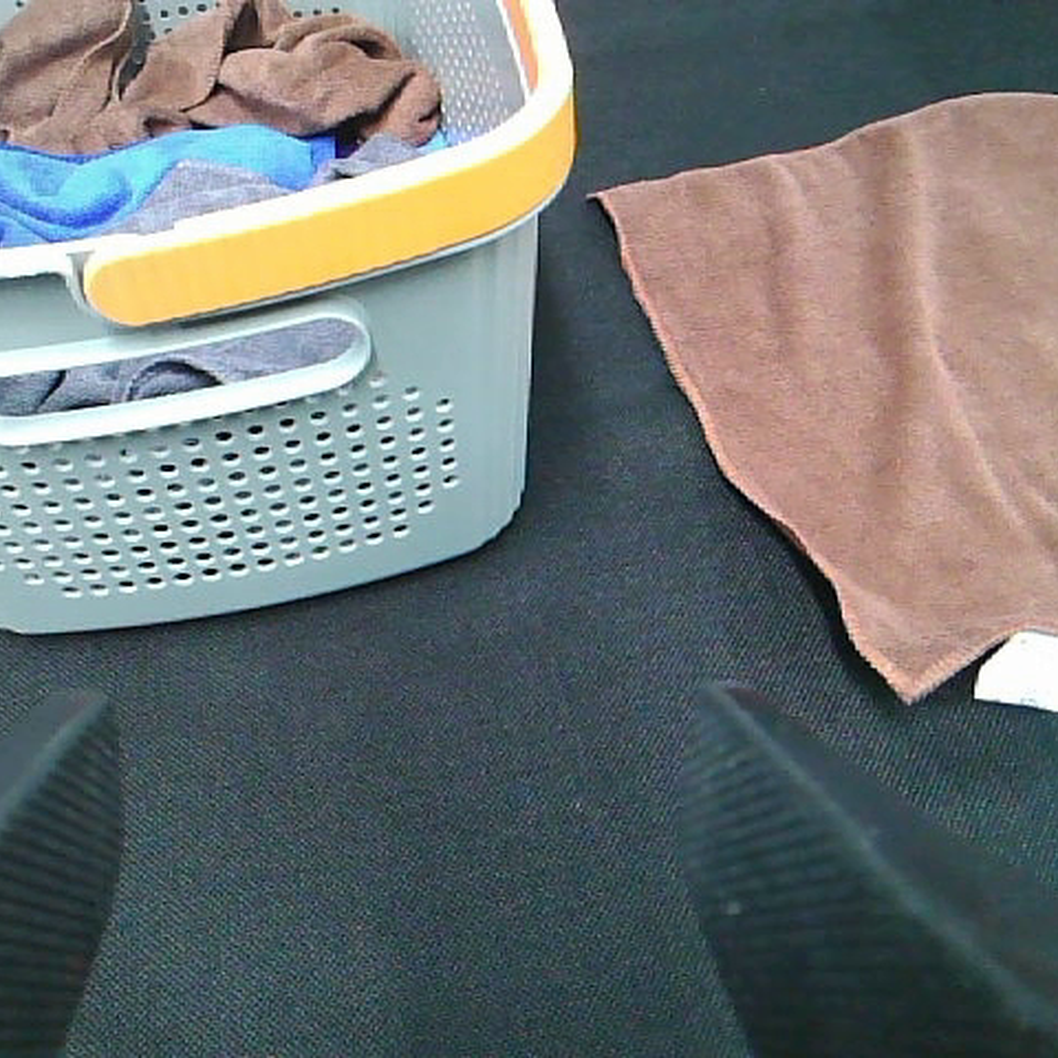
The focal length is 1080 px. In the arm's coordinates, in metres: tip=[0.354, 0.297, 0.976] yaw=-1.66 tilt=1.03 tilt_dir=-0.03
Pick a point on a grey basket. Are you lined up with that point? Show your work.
Grey basket: pixel (206, 472)
Spot straight below the gripper: below the image
Offset right in the image ≈ -0.075 m
Offset up in the image ≈ 0.172 m
Image right, in the arm's axes = (cos(yaw), sin(yaw)) = (cos(-1.66), sin(-1.66)) = (-0.089, -0.996)
Image up, in the arm's axes = (-sin(yaw), cos(yaw)) = (0.996, -0.089)
Move = offset right · image right + offset up · image up = -0.075 · (-0.089, -0.996) + 0.172 · (0.996, -0.089) = (0.178, 0.059) m
Goal = tip + move = (0.354, 0.297) + (0.178, 0.059) = (0.532, 0.356) m
Distance to move = √(0.178² + 0.059²) = 0.188 m
Lined up (within 0.02 m)? 0.188 ≥ 0.02, so no
